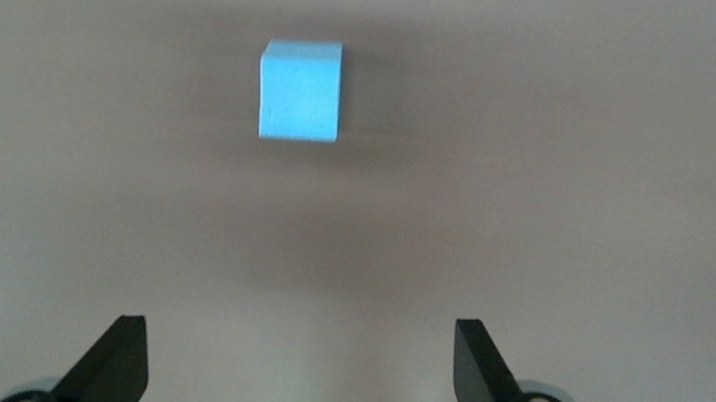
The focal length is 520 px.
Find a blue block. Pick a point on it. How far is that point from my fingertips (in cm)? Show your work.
Where the fingertips would meet: pixel (303, 329), depth ≈ 16.4 cm
Blue block: pixel (300, 72), depth ≈ 37.3 cm
Ahead = object depth - fingertip depth = 37.3 - 16.4 = 20.9 cm
Right of the fingertips ≈ -1.5 cm
Down from the fingertips ≈ -10.4 cm
Distance = √(ahead² + right² + down²) = √(20.9² + (-1.5)² + (-10.4)²) = 23.4 cm
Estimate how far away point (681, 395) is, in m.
0.569
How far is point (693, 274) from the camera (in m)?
0.505
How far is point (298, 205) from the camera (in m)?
0.488
